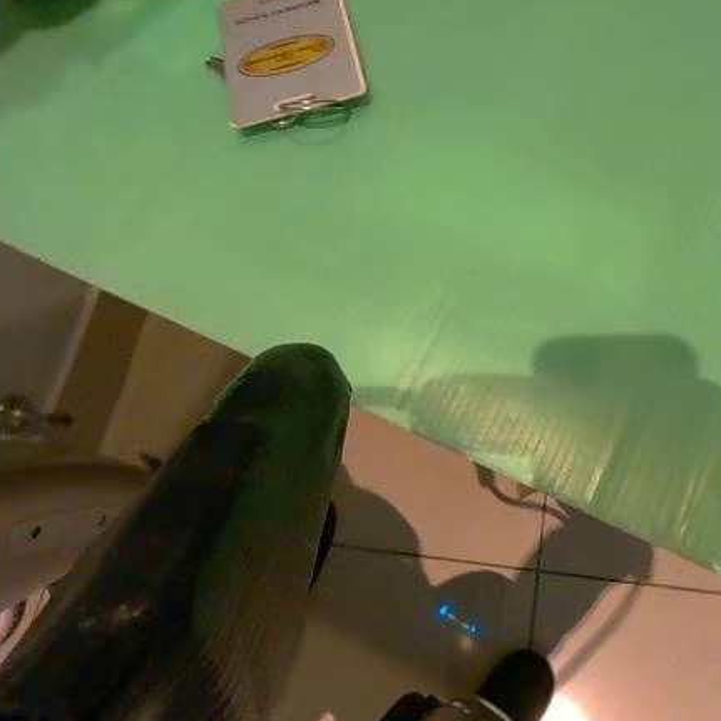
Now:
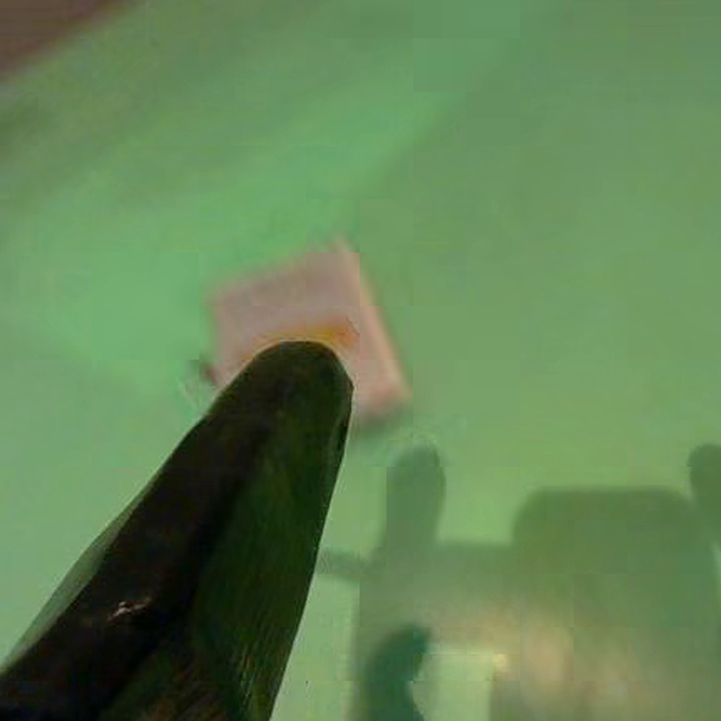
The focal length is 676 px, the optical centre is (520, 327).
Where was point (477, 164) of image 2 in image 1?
out of view
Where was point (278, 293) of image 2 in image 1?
[274, 6]
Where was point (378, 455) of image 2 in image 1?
[344, 130]
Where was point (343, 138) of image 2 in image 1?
out of view
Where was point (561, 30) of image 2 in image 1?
out of view
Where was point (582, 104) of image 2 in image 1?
out of view
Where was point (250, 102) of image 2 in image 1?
out of view
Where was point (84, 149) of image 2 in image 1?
out of view
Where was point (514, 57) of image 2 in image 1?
out of view
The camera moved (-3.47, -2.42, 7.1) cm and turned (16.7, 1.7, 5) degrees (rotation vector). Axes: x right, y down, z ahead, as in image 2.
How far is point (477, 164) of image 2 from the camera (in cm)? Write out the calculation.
Same point in image 1: out of view, so can't triangulate
Estimated depth ≈ 23.9 cm
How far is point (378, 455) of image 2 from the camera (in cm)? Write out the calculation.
Same point in image 1: (344, 130)
Lens distortion: small
Without the rotation = (344, 130) rotated by (-16.7, -1.7, -5) degrees = (322, 348)
Parallax in y = 348 - 455 = -107 px
Pixels from centre = 348 - 327 = 21 px
Depth = (focal length × move down - pixels from centre × move ahead) / parallax = (676 × (-2.42) - 21 × 7.1) / (-107) = (-1635.92 - 149.1) / (-107) = -1785.02 / (-107) = 16.7 cm
